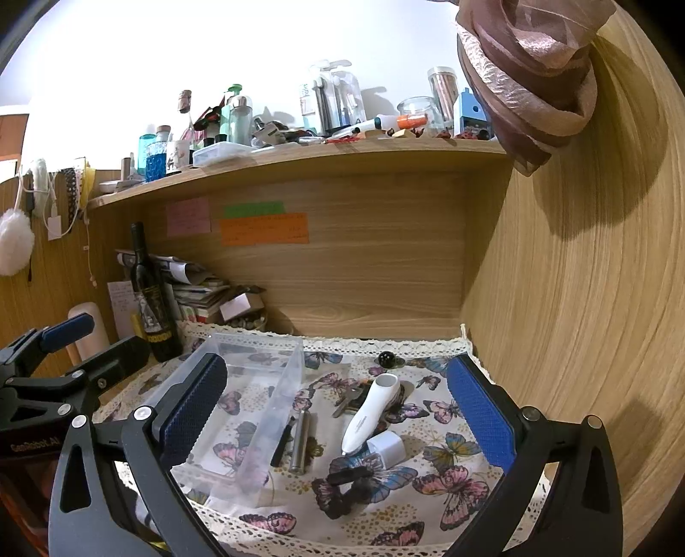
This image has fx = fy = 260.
Point (421,118) vs the butterfly-cloth desk located at (448,484): is the first one nearer the camera? Reply YES or NO.
Answer: NO
Nearer to camera: point (312,378), or point (360,279)?
Answer: It looks like point (312,378) is nearer.
